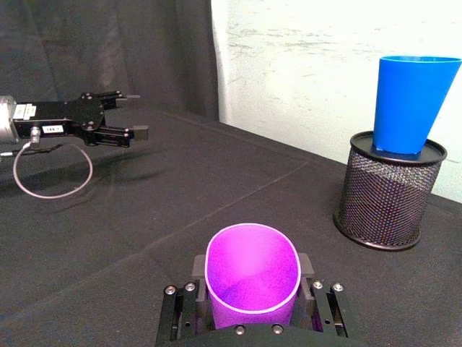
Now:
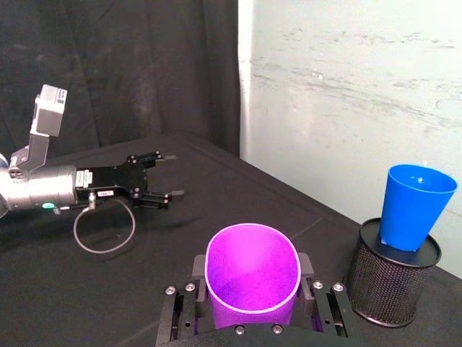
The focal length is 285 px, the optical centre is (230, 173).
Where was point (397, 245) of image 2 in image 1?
[395, 149]
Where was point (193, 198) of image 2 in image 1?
[164, 154]
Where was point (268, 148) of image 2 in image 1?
[248, 122]
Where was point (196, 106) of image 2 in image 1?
[170, 77]
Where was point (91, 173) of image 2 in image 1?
[34, 107]
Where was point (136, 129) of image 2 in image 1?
hidden
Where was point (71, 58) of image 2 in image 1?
[22, 13]
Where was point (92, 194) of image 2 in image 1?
[35, 128]
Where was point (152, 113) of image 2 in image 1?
[122, 82]
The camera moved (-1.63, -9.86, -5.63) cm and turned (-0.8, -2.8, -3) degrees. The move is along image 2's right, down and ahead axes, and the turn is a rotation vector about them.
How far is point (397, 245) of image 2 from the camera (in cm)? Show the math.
Match in image 1: (395, 149)
Lens distortion: small
With the camera's turn undone = (395, 149) rotated by (0.8, 2.8, 3) degrees = (416, 154)
Parallax in y = 154 - 245 = -91 px
Pixels from centre = 154 - 173 = -19 px
Depth = (focal length × move down - pixels from centre × move ahead) / parallax = (285 × (-9.86) - (-19) × (-5.63)) / (-91) = (-2810.1 - 106.97) / (-91) = -2917.07 / (-91) = 32.1 cm
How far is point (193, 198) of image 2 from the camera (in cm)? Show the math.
Match in image 1: (164, 154)
Lens distortion: small
With the camera's turn undone = (164, 154) rotated by (0.8, 2.8, 3) degrees = (180, 147)
Parallax in y = 147 - 198 = -51 px
Pixels from centre = 147 - 173 = -26 px
Depth = (focal length × move down - pixels from centre × move ahead) / parallax = (285 × (-9.86) - (-26) × (-5.63)) / (-51) = (-2810.1 - 146.38) / (-51) = -2956.48 / (-51) = 58.0 cm
